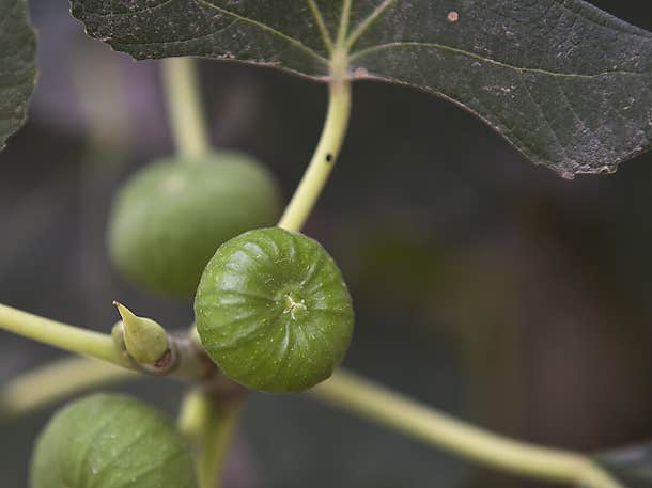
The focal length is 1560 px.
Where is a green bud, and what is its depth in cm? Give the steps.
Location: (142, 336)
Edge pixels: (114, 302), (159, 359)
Apparent size = sqrt((159 - 114)**2 + (359 - 302)**2) = 73 px
True size ~ 1.0 cm
Depth = focal length * true size / apparent size = 1560 * 1.0 / 73 = 21.4 cm
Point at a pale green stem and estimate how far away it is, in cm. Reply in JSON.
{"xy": [467, 437], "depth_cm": 27.0}
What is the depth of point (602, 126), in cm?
22.1
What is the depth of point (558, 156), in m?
0.224
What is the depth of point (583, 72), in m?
0.222
